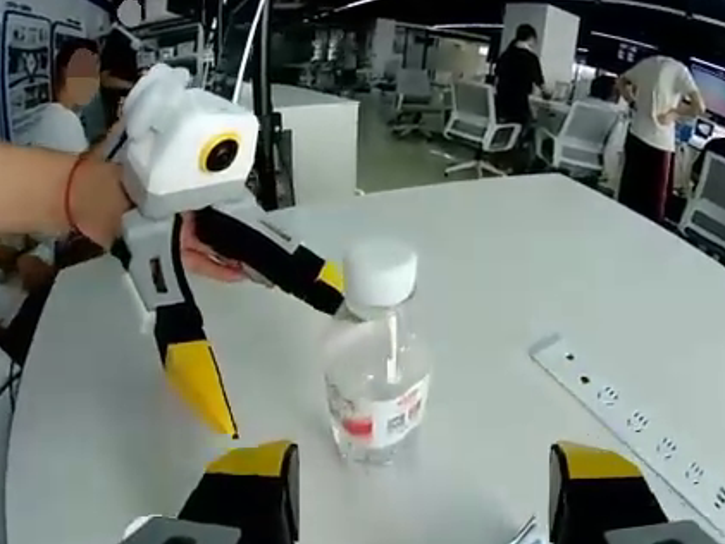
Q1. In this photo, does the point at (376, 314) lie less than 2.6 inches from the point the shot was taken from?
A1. No.

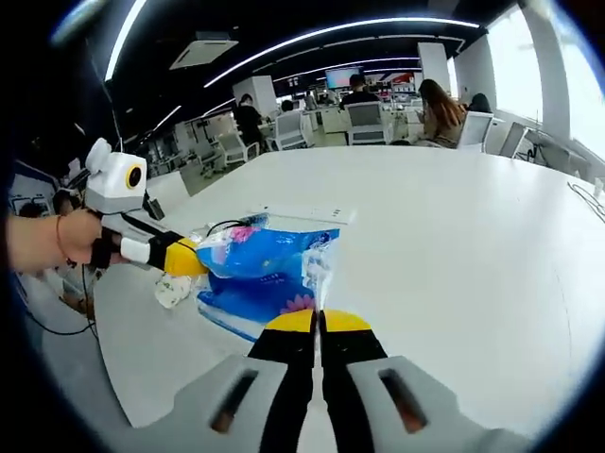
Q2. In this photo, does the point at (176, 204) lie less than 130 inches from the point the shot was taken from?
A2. Yes.

